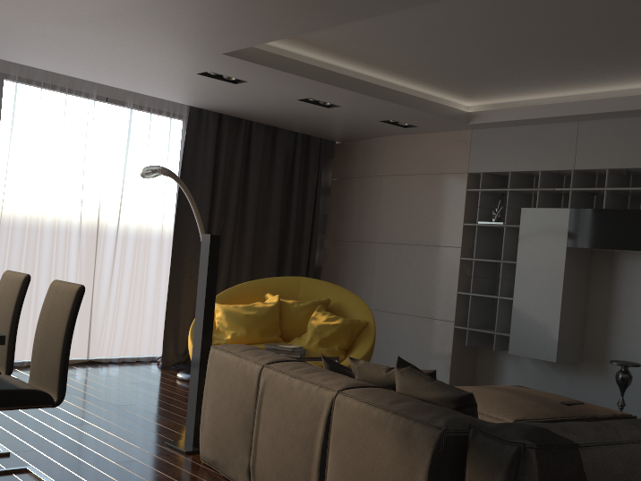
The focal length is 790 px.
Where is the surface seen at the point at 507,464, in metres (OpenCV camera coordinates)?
(0.57, 0.69, 2.36)

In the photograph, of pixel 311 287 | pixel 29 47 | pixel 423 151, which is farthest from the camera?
pixel 423 151

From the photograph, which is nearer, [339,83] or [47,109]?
[339,83]

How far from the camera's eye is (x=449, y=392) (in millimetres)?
2989

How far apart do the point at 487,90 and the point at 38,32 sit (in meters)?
3.43

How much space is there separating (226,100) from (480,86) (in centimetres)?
225

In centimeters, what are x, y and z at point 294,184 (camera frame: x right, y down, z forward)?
(-28, -60, 865)

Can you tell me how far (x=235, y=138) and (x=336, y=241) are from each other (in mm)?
1646

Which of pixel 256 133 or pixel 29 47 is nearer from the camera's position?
pixel 29 47

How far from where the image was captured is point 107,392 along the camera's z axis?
20.3 ft

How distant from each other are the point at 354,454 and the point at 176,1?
2.68 m

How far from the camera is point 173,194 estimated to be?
316 inches

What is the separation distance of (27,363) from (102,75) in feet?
8.55

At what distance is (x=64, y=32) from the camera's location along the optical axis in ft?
17.4

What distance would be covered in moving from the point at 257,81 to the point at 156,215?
2.29 meters

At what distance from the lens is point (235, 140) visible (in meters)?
8.13

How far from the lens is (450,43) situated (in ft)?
17.3

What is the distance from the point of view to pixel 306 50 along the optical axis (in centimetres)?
584

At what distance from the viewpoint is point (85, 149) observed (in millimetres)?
7316

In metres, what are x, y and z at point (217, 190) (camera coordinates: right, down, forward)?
(-1.02, -0.50, 7.97)

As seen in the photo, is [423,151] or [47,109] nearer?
[47,109]

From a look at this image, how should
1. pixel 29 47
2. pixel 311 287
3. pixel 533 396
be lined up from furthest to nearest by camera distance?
pixel 311 287
pixel 29 47
pixel 533 396

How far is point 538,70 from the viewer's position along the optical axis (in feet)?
18.7
